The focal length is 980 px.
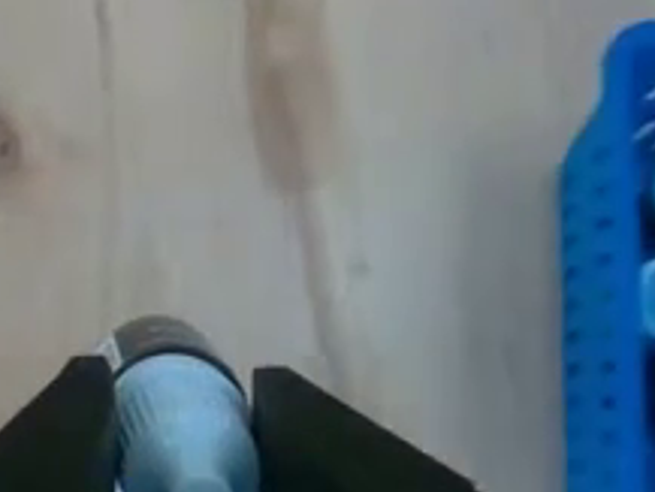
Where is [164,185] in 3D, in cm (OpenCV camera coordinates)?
(-4.0, -1.5, 23.6)

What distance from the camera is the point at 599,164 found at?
21.0 centimetres

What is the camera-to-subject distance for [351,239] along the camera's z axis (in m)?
0.243

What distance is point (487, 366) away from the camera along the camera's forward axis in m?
0.245

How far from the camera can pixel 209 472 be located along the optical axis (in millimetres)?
95

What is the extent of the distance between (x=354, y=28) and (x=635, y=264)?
94 millimetres

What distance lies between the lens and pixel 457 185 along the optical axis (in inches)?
9.84

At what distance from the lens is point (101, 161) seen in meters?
0.234

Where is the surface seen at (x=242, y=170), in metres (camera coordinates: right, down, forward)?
(-0.021, -0.018, 0.240)

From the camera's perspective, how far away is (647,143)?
9.42 inches

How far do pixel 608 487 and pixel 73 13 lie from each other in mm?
159

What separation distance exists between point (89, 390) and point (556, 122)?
0.607 ft

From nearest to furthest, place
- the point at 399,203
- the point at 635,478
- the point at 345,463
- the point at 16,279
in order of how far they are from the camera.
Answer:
1. the point at 345,463
2. the point at 635,478
3. the point at 16,279
4. the point at 399,203

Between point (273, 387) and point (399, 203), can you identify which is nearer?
point (273, 387)

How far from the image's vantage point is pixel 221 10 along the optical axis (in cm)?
24.5

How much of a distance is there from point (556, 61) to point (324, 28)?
0.057 metres

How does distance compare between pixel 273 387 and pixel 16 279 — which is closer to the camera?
pixel 273 387

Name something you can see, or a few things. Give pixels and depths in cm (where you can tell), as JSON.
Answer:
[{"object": "tiny pale bottle", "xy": [179, 445], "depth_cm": 9.6}, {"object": "dark cap", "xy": [155, 345]}]
